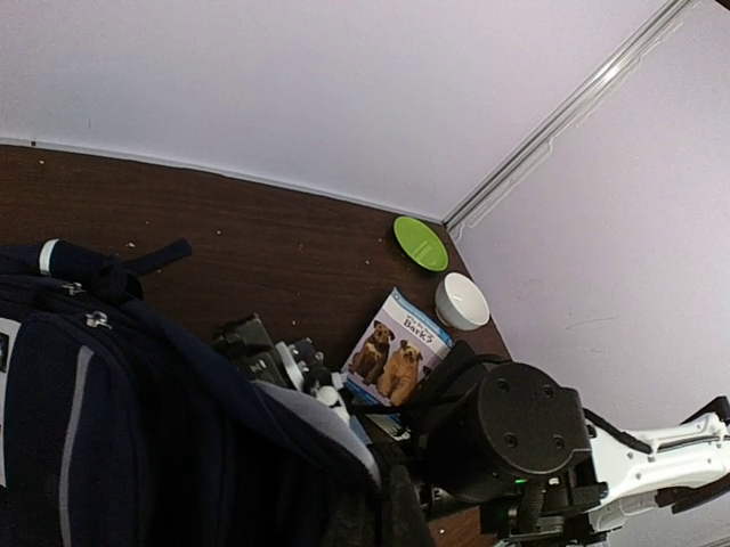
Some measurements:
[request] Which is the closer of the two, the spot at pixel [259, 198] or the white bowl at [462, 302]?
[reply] the spot at pixel [259, 198]
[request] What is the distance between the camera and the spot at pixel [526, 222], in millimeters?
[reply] 886 mm
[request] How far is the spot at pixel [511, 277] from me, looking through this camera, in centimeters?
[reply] 91.4 cm
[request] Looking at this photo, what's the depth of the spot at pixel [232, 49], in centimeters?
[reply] 46.0 cm
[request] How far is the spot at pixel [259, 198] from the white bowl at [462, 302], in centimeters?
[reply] 42.8 cm
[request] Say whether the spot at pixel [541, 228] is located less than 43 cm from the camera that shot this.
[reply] no
